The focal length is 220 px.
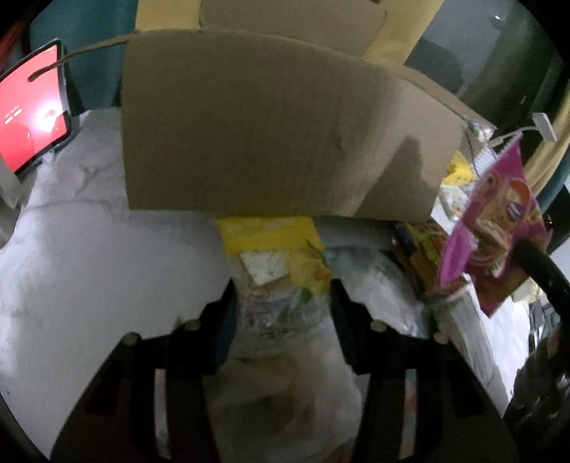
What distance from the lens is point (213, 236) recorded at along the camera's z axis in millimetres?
182

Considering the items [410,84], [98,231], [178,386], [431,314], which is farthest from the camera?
[431,314]

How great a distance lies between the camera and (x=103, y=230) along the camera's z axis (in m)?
0.15

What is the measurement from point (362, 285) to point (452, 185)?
0.35m

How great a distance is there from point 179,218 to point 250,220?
8.0cm

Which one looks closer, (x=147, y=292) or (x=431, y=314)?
(x=147, y=292)

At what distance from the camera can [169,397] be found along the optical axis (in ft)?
0.14

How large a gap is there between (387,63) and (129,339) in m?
0.47

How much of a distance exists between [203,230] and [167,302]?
70 mm

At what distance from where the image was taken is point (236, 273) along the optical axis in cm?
12.2

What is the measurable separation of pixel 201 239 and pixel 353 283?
136mm

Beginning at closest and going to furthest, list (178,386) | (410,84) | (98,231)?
(178,386) → (410,84) → (98,231)

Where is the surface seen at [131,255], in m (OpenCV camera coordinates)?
(-0.128, 0.021, 0.149)

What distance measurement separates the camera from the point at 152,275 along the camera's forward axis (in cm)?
14.8

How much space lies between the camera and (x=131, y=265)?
5.72 inches

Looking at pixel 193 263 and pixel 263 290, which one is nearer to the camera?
pixel 263 290

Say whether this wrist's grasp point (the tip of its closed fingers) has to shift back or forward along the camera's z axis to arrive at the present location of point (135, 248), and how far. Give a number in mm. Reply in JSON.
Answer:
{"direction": "forward", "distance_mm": 23}

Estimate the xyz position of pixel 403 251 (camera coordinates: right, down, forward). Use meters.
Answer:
(0.114, 0.020, 0.186)

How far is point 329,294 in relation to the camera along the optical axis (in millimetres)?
123

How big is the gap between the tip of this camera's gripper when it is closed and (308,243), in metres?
0.03

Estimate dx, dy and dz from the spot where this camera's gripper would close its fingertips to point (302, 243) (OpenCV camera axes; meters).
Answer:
(0.012, -0.027, 0.010)

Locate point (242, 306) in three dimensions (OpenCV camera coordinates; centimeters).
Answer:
(-2.3, 4.2, 11.3)

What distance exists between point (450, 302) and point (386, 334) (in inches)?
6.38

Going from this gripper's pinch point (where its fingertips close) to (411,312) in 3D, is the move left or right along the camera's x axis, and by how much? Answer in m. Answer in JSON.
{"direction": "right", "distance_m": 0.118}

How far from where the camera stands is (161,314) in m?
0.14

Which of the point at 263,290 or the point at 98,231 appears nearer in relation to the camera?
the point at 263,290

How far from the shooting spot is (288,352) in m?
0.13
